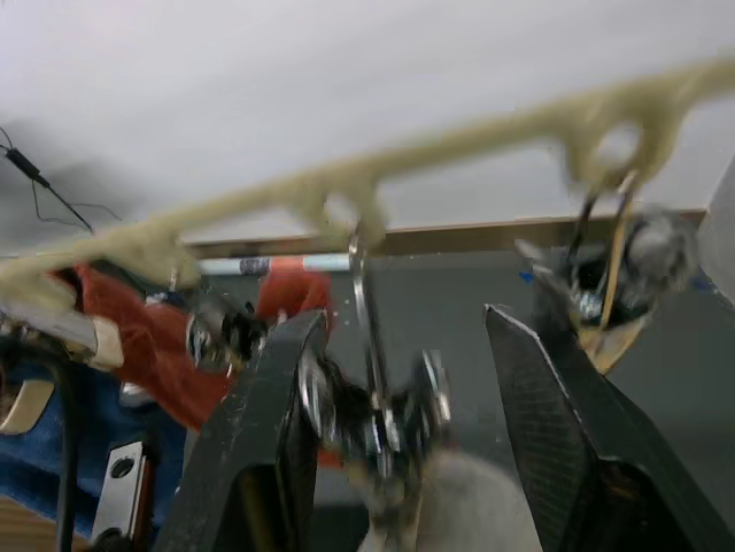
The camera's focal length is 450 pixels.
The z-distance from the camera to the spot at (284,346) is 0.081 meters.
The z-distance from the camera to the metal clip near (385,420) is 0.085 meters.
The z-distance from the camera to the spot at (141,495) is 0.225 meters.
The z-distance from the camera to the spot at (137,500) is 0.222 meters.
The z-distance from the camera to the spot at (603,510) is 0.062 meters.
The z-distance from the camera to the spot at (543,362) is 0.074 meters.
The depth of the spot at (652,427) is 0.064 meters.
